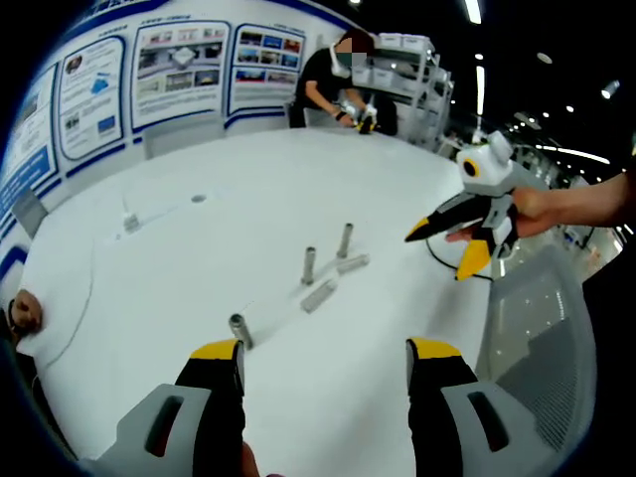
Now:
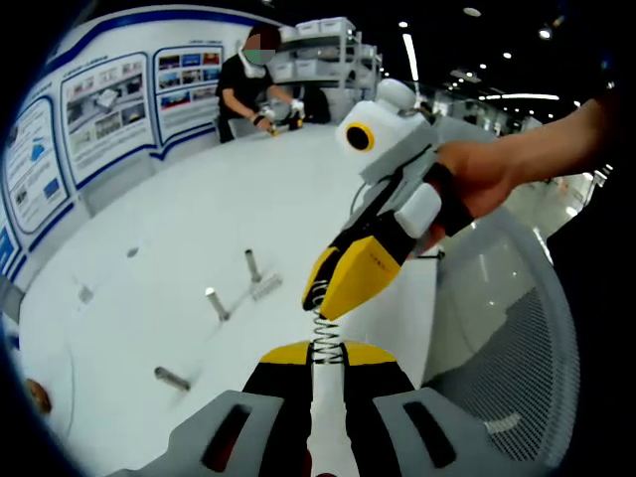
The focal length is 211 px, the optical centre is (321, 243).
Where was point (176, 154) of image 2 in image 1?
[240, 127]
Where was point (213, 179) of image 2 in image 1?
[289, 156]
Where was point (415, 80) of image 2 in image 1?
[479, 115]
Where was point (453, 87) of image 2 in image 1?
[514, 130]
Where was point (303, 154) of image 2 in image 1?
[377, 159]
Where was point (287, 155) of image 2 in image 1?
[362, 155]
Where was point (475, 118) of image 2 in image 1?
[529, 166]
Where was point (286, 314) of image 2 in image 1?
[370, 292]
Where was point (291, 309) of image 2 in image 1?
[375, 289]
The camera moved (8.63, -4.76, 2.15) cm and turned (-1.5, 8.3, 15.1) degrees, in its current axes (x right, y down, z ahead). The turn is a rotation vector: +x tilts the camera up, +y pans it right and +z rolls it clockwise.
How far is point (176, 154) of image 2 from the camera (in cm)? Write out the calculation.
Match in image 1: (240, 127)
Lens distortion: too large to triangulate
Depth: about 170.8 cm
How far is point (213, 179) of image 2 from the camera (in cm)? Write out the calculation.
Match in image 1: (289, 156)
Lens distortion: too large to triangulate
Depth: about 63.1 cm
